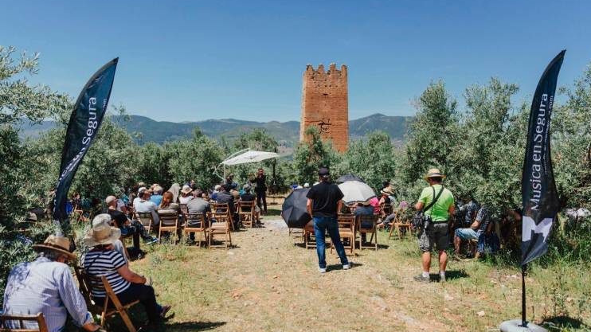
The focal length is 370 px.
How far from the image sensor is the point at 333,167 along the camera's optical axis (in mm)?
18903

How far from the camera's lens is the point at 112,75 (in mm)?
4775

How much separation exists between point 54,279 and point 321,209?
4.41 meters

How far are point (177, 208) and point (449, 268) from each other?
20.5 ft

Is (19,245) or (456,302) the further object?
(456,302)

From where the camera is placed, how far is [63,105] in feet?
13.9

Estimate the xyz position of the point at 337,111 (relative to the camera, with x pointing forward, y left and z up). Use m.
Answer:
(29.48, -3.35, 4.34)

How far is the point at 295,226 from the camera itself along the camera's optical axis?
28.1 feet

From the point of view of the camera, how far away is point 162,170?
28.8 meters

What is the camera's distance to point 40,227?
3.94m

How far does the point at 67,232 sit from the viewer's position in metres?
4.27

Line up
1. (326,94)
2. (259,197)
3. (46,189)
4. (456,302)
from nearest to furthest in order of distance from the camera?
(46,189)
(456,302)
(259,197)
(326,94)

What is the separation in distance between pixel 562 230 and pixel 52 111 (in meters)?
9.09

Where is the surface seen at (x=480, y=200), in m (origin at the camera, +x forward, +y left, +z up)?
(6.91, -3.47, -0.64)

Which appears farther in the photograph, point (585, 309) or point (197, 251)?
point (197, 251)

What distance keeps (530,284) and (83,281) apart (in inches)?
257

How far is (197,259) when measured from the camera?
7.71 metres

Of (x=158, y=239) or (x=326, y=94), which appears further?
(x=326, y=94)

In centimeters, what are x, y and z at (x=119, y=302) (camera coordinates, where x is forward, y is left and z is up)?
(401, 192, -150)

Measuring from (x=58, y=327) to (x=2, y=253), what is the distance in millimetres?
922

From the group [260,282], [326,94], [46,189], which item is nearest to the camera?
[46,189]

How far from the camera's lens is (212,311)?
16.6 feet

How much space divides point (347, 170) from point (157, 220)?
466 inches
